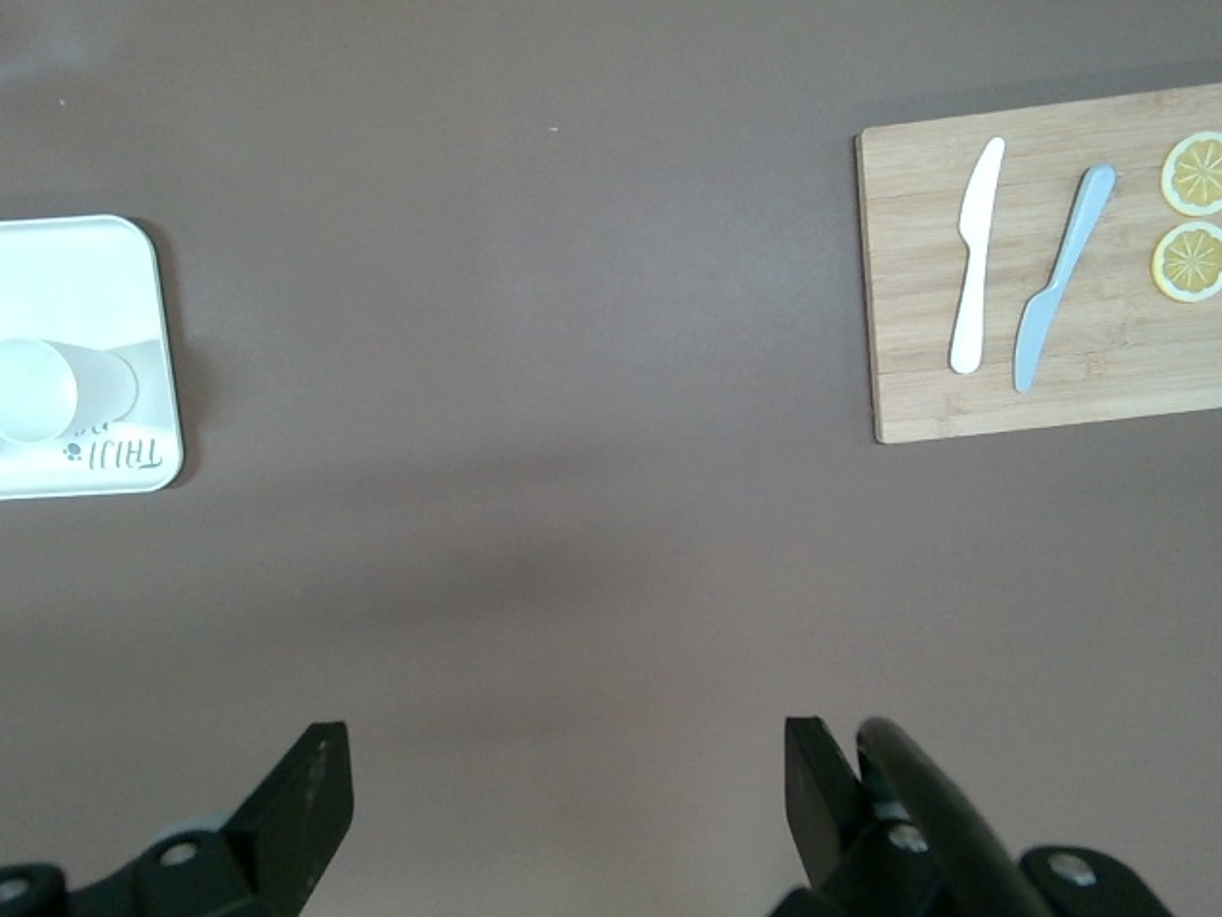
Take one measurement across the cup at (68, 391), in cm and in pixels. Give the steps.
Actual size ≈ 6.2 cm
Opposite edges: (68, 344), (68, 430)
Size in pixels = 430 - 344 = 86 px
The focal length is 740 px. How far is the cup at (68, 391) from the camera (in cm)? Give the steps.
Distance = focal length * actual size / size in pixels = 740 * 6.2 / 86 = 53.3 cm
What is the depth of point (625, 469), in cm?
60.2
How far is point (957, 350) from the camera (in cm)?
56.6
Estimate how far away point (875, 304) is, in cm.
56.7
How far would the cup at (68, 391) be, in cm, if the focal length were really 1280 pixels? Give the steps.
Distance = focal length * actual size / size in pixels = 1280 * 6.2 / 86 = 92.3 cm
